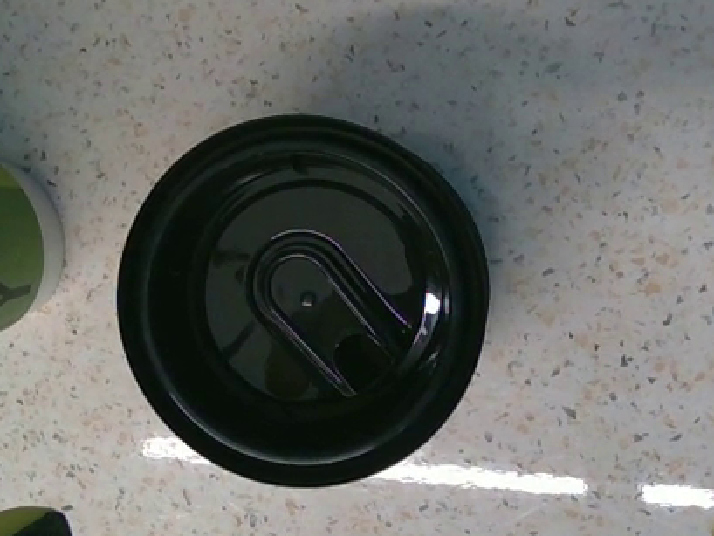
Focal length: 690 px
(1) Of the spot at pixel [435, 425] and the spot at pixel [639, 163], which sits deeper in the scene? Use a full sentence.
Solution: Between the spot at pixel [639, 163] and the spot at pixel [435, 425], the one that lies farther from the camera is the spot at pixel [639, 163].
(2) How far is the spot at pixel [515, 21] from where the picture was taken? Roughly is fine. Use a full sentence.
Solution: The estimated depth of the spot at pixel [515, 21] from the camera is 196 millimetres.
(3) From this vantage point, how far off is the spot at pixel [6, 458]? Roughly is fine. Use a full sentence.
Solution: Along the camera's viewing axis, the spot at pixel [6, 458] is 273 millimetres out.
(4) Out of the spot at pixel [116, 102] and the spot at pixel [493, 48], which is closer in? Use a full sentence.
Solution: Checking the spot at pixel [116, 102] against the spot at pixel [493, 48], the one with less depth is the spot at pixel [493, 48].
(5) What distance is the spot at pixel [419, 93] from the camera at? Roughly is fine. Use a full sentence.
Solution: Along the camera's viewing axis, the spot at pixel [419, 93] is 207 millimetres out.
(6) dist the spot at pixel [639, 163] to the spot at pixel [419, 93]? Roughly is fine. Use a full sentence.
Solution: The actual distance between the spot at pixel [639, 163] and the spot at pixel [419, 93] is close to 67 millimetres.
